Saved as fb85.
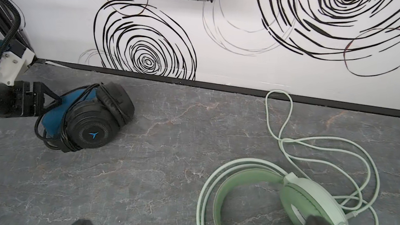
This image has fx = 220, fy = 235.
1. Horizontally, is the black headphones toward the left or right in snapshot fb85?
Left
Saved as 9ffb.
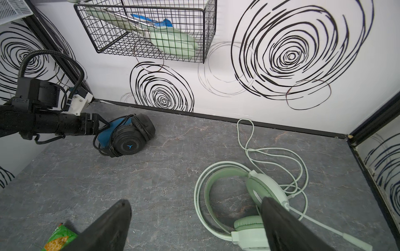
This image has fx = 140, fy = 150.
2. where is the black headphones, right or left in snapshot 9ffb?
Left
